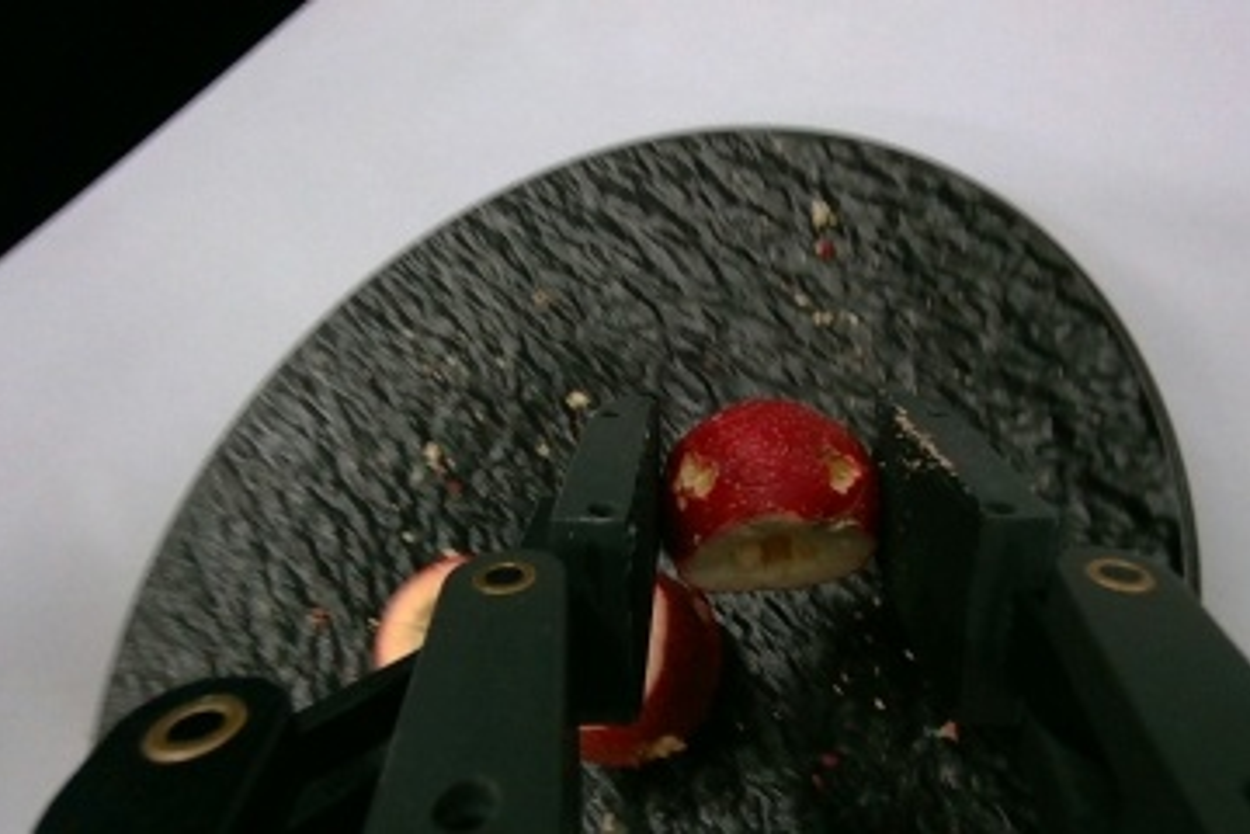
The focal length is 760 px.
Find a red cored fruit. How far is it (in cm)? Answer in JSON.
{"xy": [772, 484], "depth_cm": 8.9}
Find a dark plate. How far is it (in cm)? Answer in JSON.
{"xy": [637, 276], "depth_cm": 18.3}
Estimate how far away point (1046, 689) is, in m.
0.067
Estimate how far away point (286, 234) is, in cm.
29.7
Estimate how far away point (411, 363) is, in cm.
19.4
